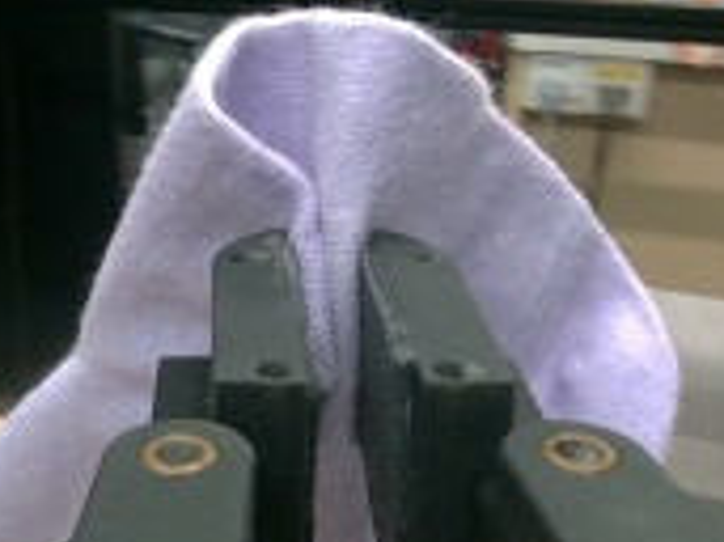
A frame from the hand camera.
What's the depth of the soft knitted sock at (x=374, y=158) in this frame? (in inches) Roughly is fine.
4 in
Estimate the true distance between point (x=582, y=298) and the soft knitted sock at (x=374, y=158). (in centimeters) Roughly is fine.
3 cm
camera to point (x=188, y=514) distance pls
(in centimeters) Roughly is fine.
6 cm
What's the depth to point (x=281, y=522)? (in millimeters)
78 mm
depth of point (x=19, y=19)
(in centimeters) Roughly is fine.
127 cm
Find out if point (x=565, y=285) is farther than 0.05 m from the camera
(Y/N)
Y
